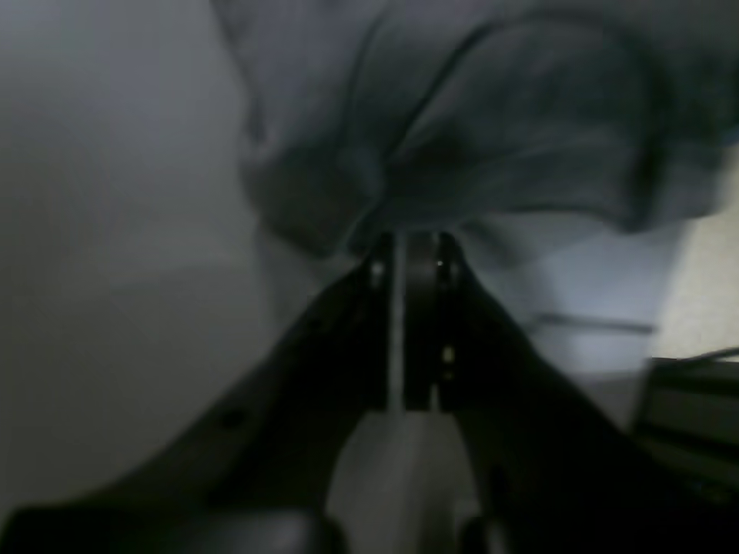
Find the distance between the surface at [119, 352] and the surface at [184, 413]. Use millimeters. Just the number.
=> 31
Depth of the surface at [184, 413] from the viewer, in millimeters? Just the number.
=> 157
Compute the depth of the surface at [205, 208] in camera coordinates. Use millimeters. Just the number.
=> 161
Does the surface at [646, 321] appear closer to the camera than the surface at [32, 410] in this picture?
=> Nope.
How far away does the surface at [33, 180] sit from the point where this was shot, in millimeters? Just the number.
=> 155
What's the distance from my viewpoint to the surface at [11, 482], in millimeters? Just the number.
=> 149
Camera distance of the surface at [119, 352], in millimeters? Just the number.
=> 155
